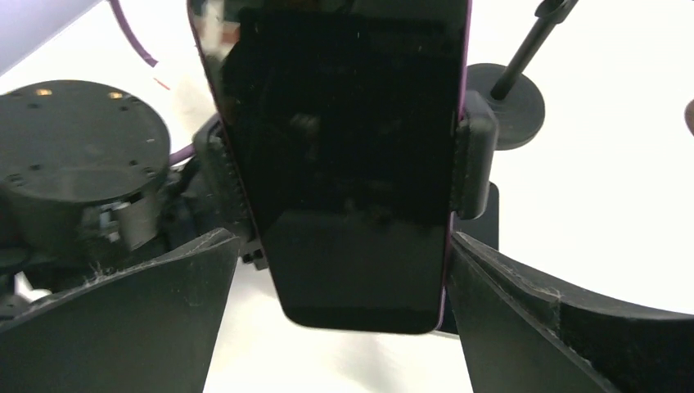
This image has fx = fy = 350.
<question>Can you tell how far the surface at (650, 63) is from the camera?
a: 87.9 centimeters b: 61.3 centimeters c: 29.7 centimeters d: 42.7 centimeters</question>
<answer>d</answer>
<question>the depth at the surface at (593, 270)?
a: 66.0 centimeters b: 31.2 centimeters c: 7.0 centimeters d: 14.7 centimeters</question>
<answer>b</answer>
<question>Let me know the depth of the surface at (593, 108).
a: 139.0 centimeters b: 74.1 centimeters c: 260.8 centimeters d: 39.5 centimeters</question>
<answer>d</answer>
